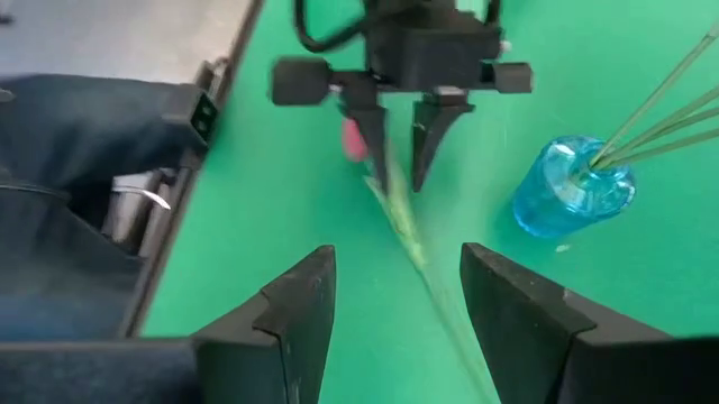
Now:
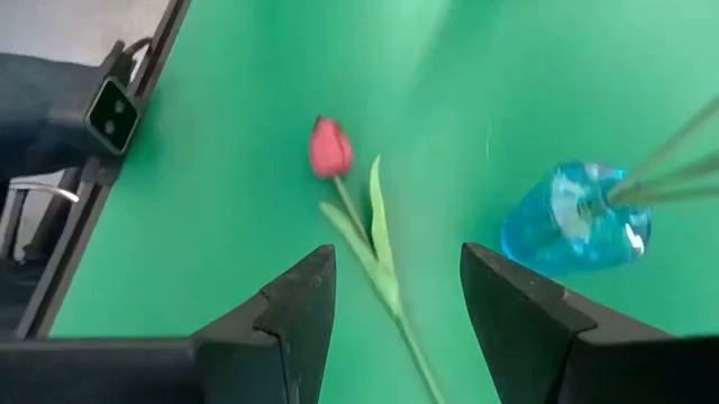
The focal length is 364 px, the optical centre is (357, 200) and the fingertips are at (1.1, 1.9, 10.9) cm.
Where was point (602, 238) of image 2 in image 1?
[590, 198]
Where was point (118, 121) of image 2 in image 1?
[206, 121]
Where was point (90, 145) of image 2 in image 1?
[188, 139]
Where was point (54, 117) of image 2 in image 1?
[166, 119]
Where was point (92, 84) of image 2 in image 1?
[191, 95]
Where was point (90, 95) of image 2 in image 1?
[191, 103]
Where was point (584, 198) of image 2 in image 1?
[573, 167]
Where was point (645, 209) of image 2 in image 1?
[623, 168]
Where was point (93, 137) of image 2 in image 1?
[191, 133]
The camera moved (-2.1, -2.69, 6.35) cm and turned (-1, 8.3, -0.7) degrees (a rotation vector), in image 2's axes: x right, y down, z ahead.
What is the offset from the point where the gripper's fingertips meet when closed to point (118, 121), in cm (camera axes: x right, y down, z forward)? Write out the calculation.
Same point in image 1: (206, 121)
Lens distortion: small
Without the rotation = (206, 121) rotated by (1, -8.3, 0.7) degrees = (140, 106)
Shift in x = 140 - 118 = 22 px
Pixels from centre = 140 - 357 = -217 px
Depth = (focal length × move right - pixels from centre × move ahead) / shift = (364 × (-2.1) - (-217) × 6.35) / 22 = (-764.4 - (-1377.95)) / 22 = 613.55 / 22 = 27.9 cm
Right of the camera ≈ -18.6 cm
Down from the camera ≈ -6.1 cm
Offset = (right, down, depth) - fingertips = (-18.6, -6.1, 27.9) - (1.1, 1.9, 10.9) = (-19.7, -8.0, 17.0) cm
Between the fingers? no
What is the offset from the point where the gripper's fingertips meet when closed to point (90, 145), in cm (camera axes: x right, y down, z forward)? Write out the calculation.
Same point in image 1: (188, 139)
Lens distortion: small
Without the rotation = (188, 139) rotated by (1, -8.3, 0.7) degrees = (119, 124)
Shift in x = 119 - 90 = 29 px
Pixels from centre = 119 - 357 = -238 px
Depth = (focal length × move right - pixels from centre × move ahead) / shift = (364 × (-2.1) - (-238) × 6.35) / 29 = (-764.4 - (-1511.3)) / 29 = 746.9 / 29 = 25.8 cm
Right of the camera ≈ -19.3 cm
Down from the camera ≈ -3.9 cm
Offset = (right, down, depth) - fingertips = (-19.3, -3.9, 25.8) - (1.1, 1.9, 10.9) = (-20.4, -5.8, 14.9) cm
Between the fingers? no
